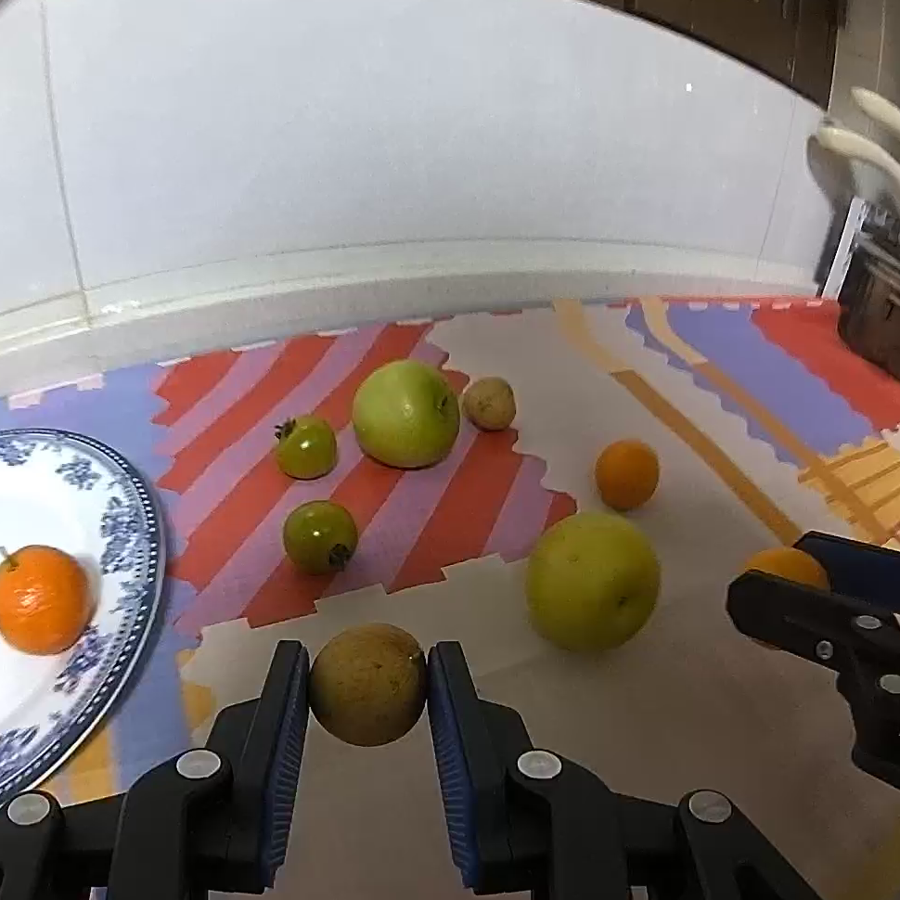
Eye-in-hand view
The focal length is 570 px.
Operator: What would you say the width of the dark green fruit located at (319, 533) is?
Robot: roughly 1.1 inches
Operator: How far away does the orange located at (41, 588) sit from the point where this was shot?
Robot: Approximately 6.7 inches.
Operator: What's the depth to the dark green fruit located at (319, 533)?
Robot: Maybe 8.2 inches.
